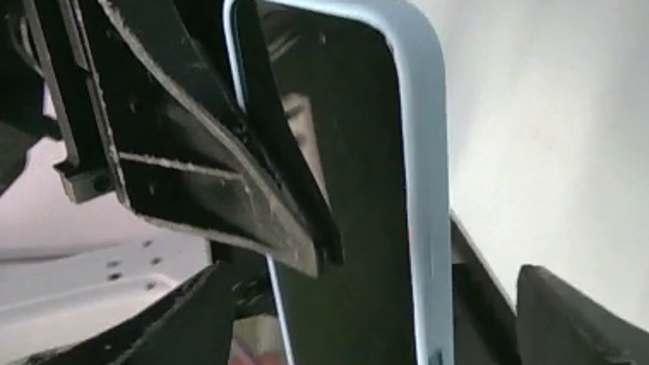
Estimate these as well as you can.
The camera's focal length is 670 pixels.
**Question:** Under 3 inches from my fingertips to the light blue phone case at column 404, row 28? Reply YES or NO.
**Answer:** YES

